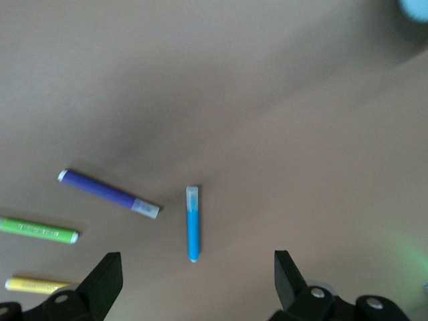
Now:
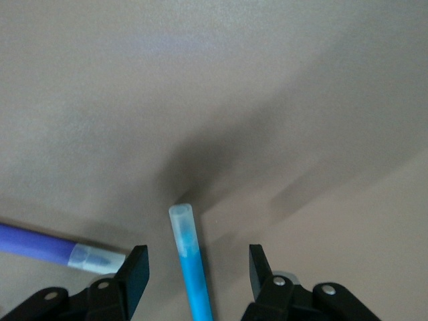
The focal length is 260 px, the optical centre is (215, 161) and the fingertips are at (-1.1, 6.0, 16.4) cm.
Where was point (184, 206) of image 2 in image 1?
[194, 187]
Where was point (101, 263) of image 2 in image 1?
[147, 210]
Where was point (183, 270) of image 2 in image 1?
[188, 219]
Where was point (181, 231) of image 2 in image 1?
[191, 199]
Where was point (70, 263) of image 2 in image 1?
[132, 208]
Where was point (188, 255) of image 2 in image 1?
[192, 212]
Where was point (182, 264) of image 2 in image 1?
[188, 216]
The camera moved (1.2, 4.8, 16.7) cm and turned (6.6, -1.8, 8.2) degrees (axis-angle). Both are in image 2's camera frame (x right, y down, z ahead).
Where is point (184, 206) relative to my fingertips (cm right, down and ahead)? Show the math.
In image 1: (194, 187)
Lens distortion: small
With the camera's turn undone = (194, 187) rotated by (-6.6, 1.8, -8.2) degrees = (208, 220)
Shift in x = 208 - 184 = 24 px
Pixels from centre = 208 - 215 = -7 px
Depth = (focal length * move right - pixels from centre * move ahead) / shift = (260 * 1.2 - (-7) * 16.7) / 24 = (312 - (-116.9)) / 24 = 428.9 / 24 = 17.9 cm
Right of the camera = (x - centre x) * depth / focal length = (184 - 215) * 17.9 / 260 = -2.1 cm
Down from the camera = (y - centre y) * depth / focal length = (206 - 161) * 17.9 / 260 = 3.1 cm
From the fingertips = (right, down, depth) - fingertips = (-2.1, 3.1, 17.9) - (-1.1, 6.0, 16.4) = (-1.0, -2.9, 1.5) cm
If I closed now, would that point be between the fingertips? no
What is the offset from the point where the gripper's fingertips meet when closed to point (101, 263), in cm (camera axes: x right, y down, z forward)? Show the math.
In image 1: (147, 210)
Lens distortion: small
With the camera's turn undone = (147, 210) rotated by (-6.6, 1.8, -8.2) degrees = (164, 250)
Shift in x = 164 - 101 = 63 px
Pixels from centre = 164 - 215 = -51 px
Depth = (focal length * move right - pixels from centre * move ahead) / shift = (260 * 1.2 - (-51) * 16.7) / 63 = (312 - (-851.7)) / 63 = 1163.7 / 63 = 18.5 cm
Right of the camera = (x - centre x) * depth / focal length = (101 - 215) * 18.5 / 260 = -8.1 cm
Down from the camera = (y - centre y) * depth / focal length = (263 - 161) * 18.5 / 260 = 7.3 cm
From the fingertips = (right, down, depth) - fingertips = (-8.1, 7.3, 18.5) - (-1.1, 6.0, 16.4) = (-7.0, 1.3, 2.1) cm
If I closed now, would that point be between the fingertips? no
